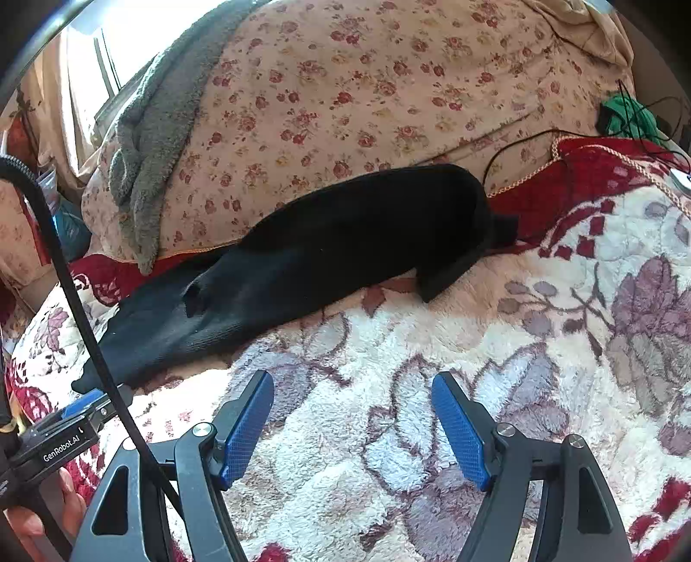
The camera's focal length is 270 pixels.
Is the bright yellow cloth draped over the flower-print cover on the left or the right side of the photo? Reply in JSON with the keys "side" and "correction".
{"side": "left", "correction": "The draped cloth is grey, not bright yellow."}
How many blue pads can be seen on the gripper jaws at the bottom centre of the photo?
There are two blue pads on those jaws.
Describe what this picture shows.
A black piece of fabric lies on a fluffy floral blanket in front of a flower-print cover with a grey cloth draped over it, while gripper jaws reach in from below.
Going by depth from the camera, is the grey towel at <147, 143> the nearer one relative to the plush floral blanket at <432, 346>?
No
